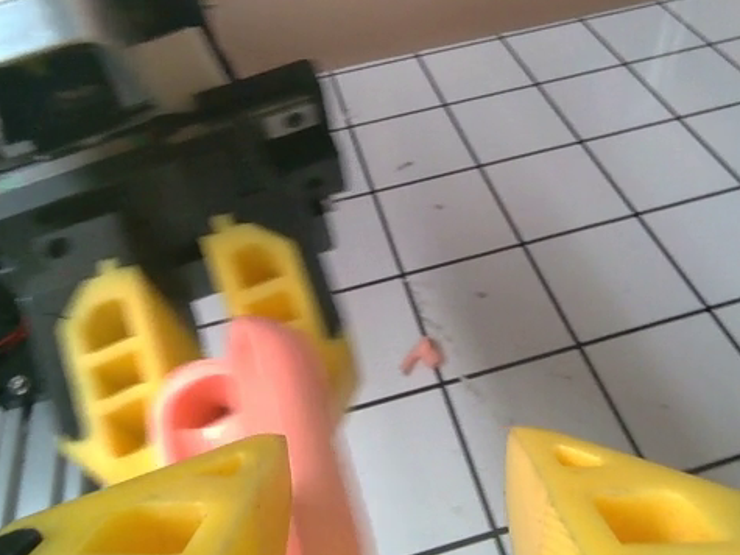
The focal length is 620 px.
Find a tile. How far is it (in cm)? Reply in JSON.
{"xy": [695, 407], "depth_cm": 39.1}
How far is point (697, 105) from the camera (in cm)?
59.3
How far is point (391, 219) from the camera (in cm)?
52.8
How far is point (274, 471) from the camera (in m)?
0.083
